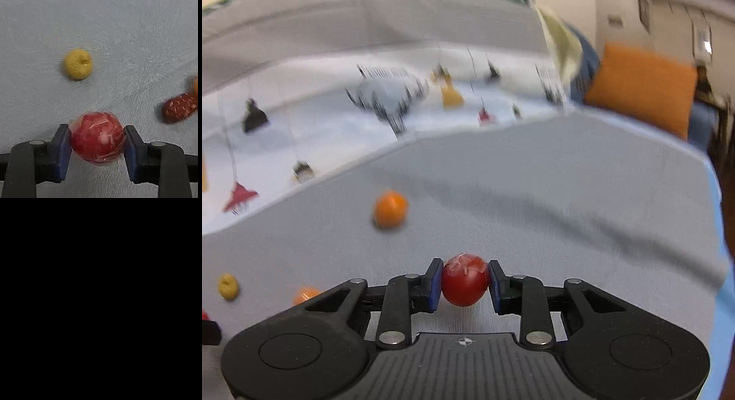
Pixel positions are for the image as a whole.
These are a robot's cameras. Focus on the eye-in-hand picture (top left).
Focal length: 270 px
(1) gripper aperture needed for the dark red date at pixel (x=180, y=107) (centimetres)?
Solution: 2.0 centimetres.
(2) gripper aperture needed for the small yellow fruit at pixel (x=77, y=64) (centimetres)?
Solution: 2.8 centimetres.
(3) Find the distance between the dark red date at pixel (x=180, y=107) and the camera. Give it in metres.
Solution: 0.217 metres.
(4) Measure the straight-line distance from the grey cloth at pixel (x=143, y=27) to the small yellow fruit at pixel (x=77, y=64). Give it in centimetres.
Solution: 8.7 centimetres.
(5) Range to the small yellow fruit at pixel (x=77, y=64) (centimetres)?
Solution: 23.8 centimetres.
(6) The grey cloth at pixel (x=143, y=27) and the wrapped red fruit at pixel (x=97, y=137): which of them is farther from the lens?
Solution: The grey cloth.
